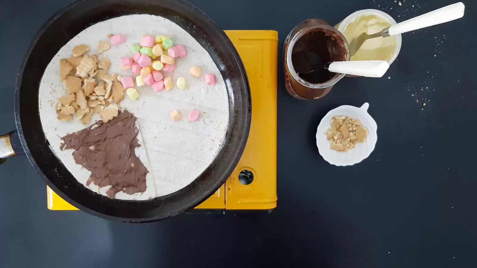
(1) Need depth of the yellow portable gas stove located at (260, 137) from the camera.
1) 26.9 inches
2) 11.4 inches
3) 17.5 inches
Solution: 3) 17.5 inches
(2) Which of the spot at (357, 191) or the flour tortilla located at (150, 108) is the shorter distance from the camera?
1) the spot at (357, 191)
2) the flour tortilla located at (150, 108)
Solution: 2) the flour tortilla located at (150, 108)
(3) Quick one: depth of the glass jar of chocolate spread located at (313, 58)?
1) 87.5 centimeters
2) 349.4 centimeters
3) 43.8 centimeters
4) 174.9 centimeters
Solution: 3) 43.8 centimeters
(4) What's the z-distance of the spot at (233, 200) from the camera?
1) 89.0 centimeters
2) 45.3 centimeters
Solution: 2) 45.3 centimeters
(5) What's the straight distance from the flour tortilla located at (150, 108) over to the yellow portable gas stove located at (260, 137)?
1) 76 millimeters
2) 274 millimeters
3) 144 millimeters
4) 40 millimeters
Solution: 3) 144 millimeters
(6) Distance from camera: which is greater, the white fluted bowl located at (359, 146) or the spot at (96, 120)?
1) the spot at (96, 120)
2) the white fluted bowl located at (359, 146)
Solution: 2) the white fluted bowl located at (359, 146)
